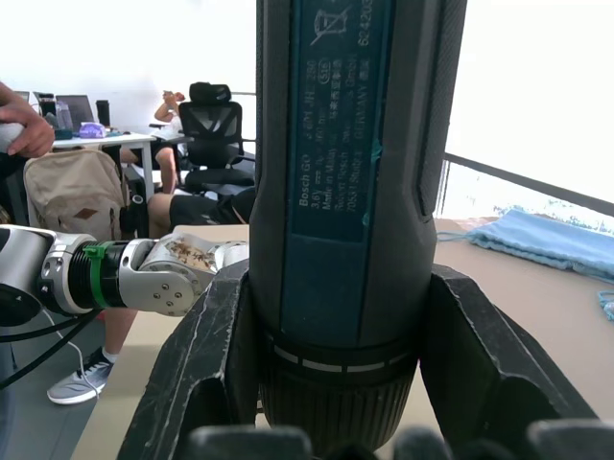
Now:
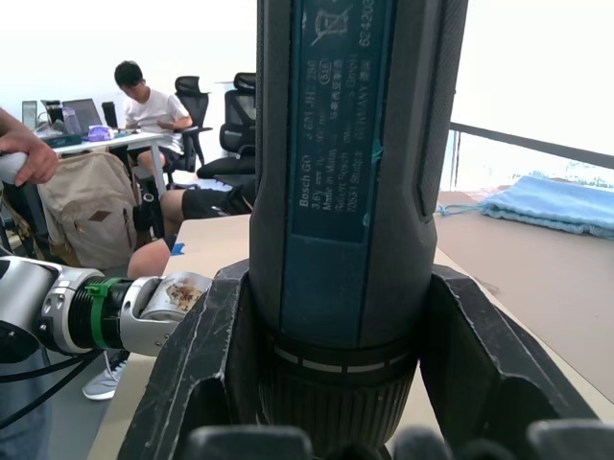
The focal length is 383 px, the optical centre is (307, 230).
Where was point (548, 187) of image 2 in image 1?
[534, 222]
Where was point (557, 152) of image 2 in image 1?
[543, 190]
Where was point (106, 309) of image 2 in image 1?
moved
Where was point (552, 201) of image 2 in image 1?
[537, 236]
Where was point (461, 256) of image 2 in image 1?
hidden
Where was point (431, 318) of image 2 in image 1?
on the gripper
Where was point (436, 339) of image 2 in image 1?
on the gripper
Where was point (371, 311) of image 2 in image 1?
on the gripper
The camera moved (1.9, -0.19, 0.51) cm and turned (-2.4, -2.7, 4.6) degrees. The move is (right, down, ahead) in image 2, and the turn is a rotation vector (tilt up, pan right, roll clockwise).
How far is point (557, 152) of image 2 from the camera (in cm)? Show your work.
Match in image 1: (543, 190)
Lens distortion: small
Without the rotation = (543, 190) rotated by (2.4, 2.7, -4.6) degrees = (565, 152)
Parallax in x = 565 - 557 = 8 px, too small to triangulate
Depth by eye ≈ 89.3 cm
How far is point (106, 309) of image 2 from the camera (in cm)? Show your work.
Match in image 1: it moved, so can't triangulate
Depth by eye ≈ 28.2 cm
